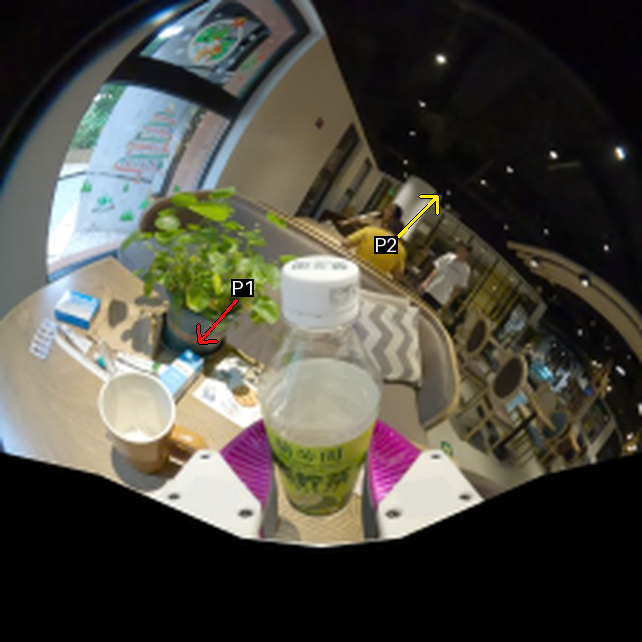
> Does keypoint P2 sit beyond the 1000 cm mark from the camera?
no
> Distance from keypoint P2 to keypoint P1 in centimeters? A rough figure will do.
about 608 cm
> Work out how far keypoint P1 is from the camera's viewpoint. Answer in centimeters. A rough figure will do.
about 41 cm
